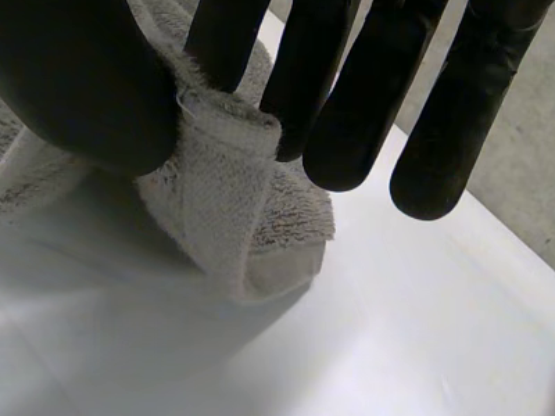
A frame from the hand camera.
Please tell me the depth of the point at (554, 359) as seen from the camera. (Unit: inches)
It's 16in away.
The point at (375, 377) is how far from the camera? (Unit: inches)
It's about 10in away.
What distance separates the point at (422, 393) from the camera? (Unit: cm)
I'd estimate 27cm.
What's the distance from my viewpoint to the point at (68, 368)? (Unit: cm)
Roughly 17cm from the viewpoint.
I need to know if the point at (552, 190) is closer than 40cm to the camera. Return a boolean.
false
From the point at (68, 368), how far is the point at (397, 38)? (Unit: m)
The distance is about 0.14m.
